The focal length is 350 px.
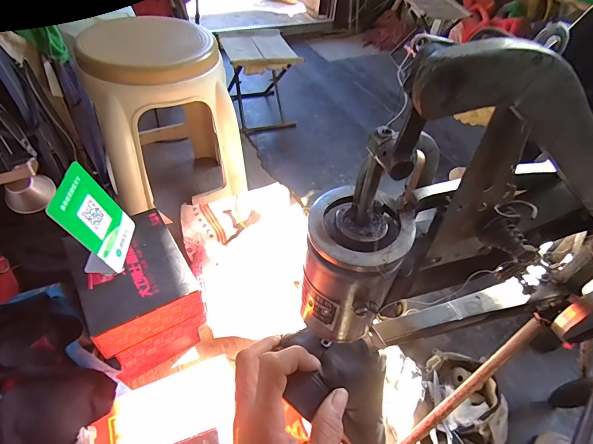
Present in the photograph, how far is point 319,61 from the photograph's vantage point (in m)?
1.599

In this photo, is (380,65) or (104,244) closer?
(104,244)

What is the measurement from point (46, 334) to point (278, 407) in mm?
438

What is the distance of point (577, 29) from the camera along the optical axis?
0.870 m

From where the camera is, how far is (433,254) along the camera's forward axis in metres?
0.217

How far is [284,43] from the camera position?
115.3cm

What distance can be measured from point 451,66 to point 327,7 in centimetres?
182.8

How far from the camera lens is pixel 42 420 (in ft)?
1.496

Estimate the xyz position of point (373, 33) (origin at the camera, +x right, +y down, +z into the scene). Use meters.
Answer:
(0.375, -0.926, 1.717)

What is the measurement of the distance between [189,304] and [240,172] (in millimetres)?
385

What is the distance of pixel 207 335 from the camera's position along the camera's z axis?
0.735 metres

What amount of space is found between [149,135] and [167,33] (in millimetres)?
347

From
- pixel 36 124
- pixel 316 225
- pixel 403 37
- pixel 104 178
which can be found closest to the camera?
pixel 316 225

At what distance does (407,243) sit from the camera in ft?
0.606

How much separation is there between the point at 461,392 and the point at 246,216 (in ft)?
1.754

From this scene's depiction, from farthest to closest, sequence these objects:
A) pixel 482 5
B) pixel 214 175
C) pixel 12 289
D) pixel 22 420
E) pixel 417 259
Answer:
pixel 482 5, pixel 214 175, pixel 12 289, pixel 22 420, pixel 417 259

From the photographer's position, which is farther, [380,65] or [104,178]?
[380,65]

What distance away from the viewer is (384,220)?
196 millimetres

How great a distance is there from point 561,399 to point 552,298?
50.4cm

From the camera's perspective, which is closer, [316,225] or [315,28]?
[316,225]

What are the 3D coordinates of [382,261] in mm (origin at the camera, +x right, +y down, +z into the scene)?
(44, 20, 178)

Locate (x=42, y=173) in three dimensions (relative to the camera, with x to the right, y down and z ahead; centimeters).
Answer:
(-45.1, -8.7, 61.8)

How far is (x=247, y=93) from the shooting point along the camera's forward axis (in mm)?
1351
